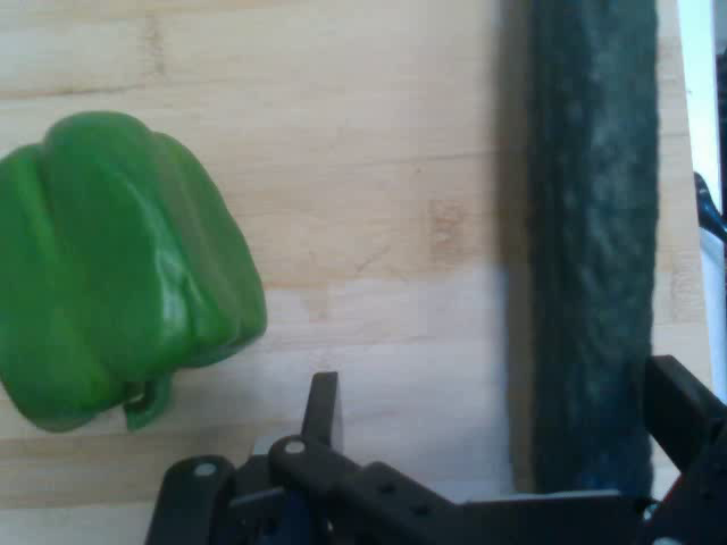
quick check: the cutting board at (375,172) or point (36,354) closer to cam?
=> point (36,354)
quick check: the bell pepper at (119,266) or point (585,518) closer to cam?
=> point (585,518)
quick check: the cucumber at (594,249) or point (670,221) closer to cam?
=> the cucumber at (594,249)
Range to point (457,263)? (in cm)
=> 23.9 cm
